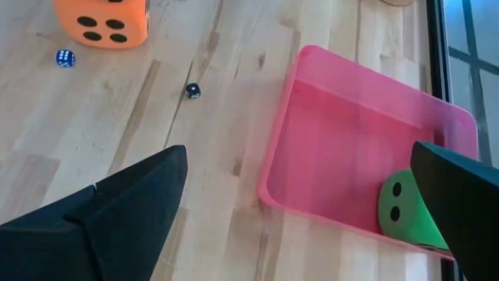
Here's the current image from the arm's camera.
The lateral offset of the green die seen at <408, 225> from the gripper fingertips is 5 inches right.
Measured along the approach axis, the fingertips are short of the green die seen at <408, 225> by 7 inches.
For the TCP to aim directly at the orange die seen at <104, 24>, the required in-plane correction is 7 inches left and 1 inch up.
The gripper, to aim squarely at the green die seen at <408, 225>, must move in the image down.
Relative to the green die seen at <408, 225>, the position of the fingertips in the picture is higher.
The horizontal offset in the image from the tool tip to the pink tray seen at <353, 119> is 4 inches right.
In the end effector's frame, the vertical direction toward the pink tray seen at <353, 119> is down.
